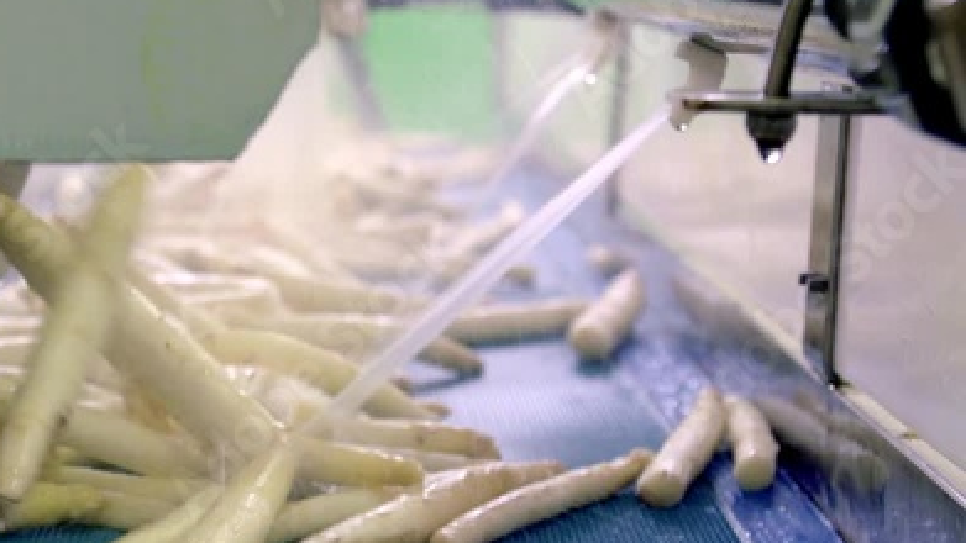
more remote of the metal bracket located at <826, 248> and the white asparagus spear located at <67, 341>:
the metal bracket
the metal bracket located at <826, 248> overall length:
16.2 cm
